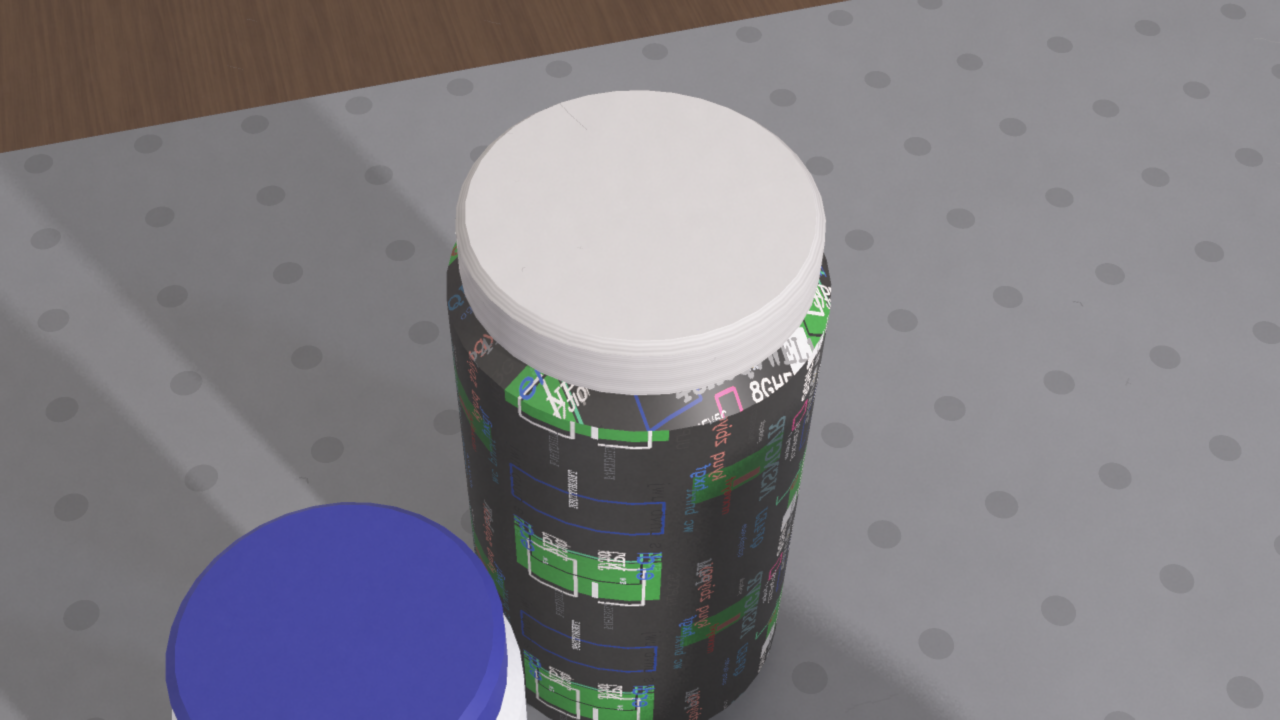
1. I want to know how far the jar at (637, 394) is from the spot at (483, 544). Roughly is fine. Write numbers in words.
three inches
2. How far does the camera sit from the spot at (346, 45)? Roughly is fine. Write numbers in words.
sixty-one inches
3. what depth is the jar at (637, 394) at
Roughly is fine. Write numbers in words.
eleven inches
